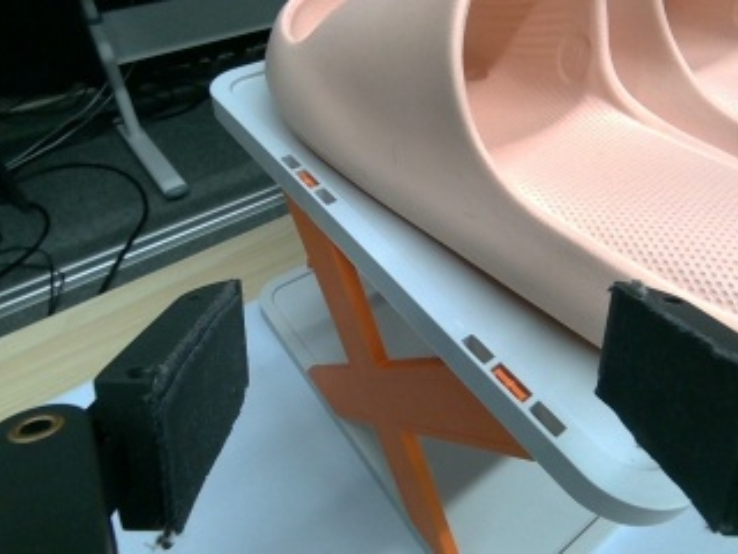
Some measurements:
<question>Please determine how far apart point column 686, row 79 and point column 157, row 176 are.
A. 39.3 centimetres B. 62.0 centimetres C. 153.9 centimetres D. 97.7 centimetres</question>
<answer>C.</answer>
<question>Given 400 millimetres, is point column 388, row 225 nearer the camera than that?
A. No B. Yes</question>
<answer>B.</answer>
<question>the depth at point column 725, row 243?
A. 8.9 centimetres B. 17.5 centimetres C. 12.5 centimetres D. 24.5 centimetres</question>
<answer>C.</answer>
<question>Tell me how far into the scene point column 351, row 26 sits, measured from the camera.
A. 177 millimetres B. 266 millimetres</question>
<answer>A.</answer>
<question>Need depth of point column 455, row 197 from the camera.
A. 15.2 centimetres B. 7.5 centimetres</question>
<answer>A.</answer>
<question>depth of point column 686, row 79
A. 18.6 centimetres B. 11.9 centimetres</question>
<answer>A.</answer>
